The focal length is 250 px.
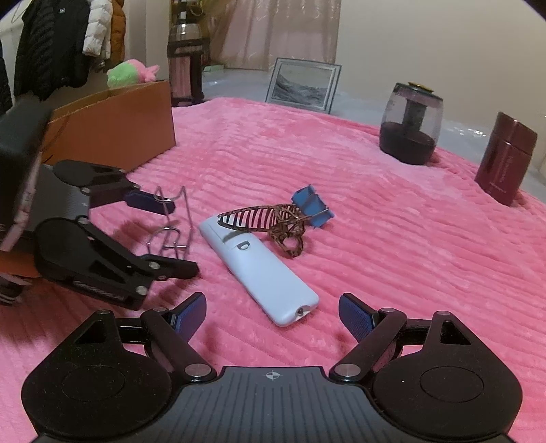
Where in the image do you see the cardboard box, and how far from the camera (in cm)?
[116, 126], 30.1 cm

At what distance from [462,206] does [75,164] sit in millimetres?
504

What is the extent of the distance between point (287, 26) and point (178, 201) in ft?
6.785

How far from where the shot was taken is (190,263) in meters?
0.202

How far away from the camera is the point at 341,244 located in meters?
0.244

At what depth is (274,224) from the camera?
24.7cm

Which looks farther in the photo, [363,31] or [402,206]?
[363,31]

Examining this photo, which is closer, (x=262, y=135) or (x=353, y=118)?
(x=262, y=135)

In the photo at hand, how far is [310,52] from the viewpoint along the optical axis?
162.9 centimetres

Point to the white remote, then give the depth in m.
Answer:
[259, 269], 0.203 m

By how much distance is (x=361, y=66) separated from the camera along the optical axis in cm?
97.2

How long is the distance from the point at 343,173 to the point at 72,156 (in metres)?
0.381

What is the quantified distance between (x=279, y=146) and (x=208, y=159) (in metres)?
0.126

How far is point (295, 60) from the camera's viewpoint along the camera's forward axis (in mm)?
661

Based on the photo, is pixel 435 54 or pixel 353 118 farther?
pixel 435 54

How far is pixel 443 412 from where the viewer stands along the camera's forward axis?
0.114 feet

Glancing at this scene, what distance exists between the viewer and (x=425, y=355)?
0.054m

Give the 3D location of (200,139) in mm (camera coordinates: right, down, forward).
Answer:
(-132, -180, 451)

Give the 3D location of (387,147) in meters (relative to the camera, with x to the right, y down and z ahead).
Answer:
(0.234, -0.174, 0.454)

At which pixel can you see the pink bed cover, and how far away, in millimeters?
(375, 239), 252 millimeters
